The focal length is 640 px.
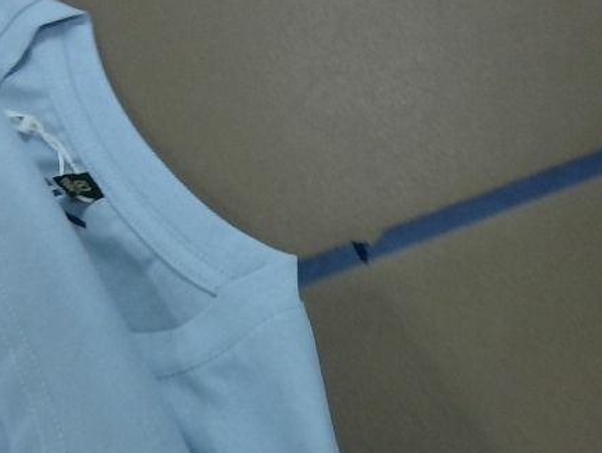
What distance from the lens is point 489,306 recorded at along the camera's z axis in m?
0.220

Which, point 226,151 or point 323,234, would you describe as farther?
point 226,151

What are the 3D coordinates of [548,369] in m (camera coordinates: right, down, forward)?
(0.081, 0.047, 0.209)

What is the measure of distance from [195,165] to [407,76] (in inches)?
3.71

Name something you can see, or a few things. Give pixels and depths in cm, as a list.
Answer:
- collar [152, 218]: 24.0 cm
- white tag [28, 130]: 26.4 cm
- dark neck label [76, 190]: 24.9 cm

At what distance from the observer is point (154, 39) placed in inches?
11.30

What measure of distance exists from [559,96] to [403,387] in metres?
0.133

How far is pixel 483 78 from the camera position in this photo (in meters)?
0.262

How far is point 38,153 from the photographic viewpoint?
10.25 inches

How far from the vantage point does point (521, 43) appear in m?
0.267

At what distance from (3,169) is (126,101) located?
0.062 metres

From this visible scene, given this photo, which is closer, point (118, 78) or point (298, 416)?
point (298, 416)

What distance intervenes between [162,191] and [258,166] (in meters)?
0.038

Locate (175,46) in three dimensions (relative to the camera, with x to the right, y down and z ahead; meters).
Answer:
(-0.056, -0.080, 0.284)

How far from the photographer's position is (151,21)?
292 millimetres

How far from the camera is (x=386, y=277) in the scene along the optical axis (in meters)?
0.227

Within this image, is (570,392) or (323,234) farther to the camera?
(323,234)

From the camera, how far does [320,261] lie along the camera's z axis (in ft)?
0.762
